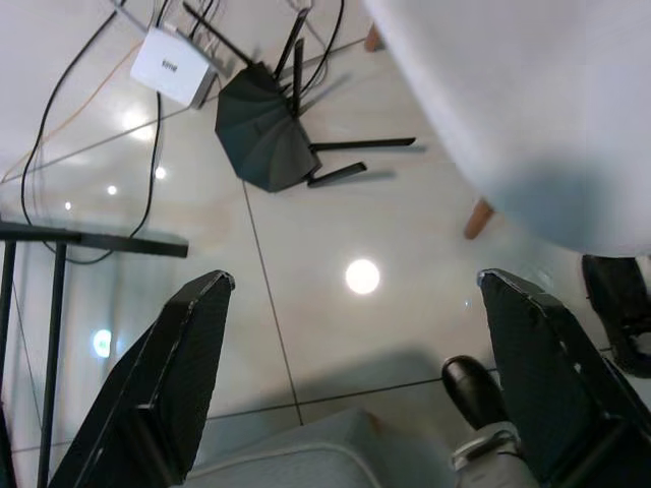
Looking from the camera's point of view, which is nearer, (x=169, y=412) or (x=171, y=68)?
(x=169, y=412)

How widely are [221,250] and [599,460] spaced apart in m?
0.802

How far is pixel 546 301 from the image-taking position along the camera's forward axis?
3.36 inches

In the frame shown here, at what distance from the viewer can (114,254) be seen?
2.841 ft

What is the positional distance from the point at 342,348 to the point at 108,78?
73.4 centimetres

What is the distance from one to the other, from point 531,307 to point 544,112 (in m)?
0.226

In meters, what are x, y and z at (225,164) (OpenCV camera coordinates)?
(-0.200, -0.157, 0.808)

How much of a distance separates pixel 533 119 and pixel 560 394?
0.235 m

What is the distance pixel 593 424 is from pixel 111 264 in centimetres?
94.2

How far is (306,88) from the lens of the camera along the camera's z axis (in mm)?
807

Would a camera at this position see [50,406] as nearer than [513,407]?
No

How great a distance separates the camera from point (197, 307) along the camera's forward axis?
0.280 feet

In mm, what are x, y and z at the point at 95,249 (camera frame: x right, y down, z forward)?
(-494, 10, 878)

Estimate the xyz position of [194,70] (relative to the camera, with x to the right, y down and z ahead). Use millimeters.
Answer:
(-247, -324, 768)

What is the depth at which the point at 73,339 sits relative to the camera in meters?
0.886

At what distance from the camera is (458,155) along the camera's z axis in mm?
270

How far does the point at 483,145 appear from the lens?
0.262 m

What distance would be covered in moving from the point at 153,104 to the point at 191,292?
2.845 ft

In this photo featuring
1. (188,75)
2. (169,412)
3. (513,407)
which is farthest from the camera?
(188,75)

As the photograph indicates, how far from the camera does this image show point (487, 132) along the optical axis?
0.262 metres

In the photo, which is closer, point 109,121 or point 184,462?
point 184,462

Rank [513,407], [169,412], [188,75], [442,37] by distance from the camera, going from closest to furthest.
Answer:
[169,412], [513,407], [442,37], [188,75]

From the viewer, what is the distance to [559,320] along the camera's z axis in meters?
0.079
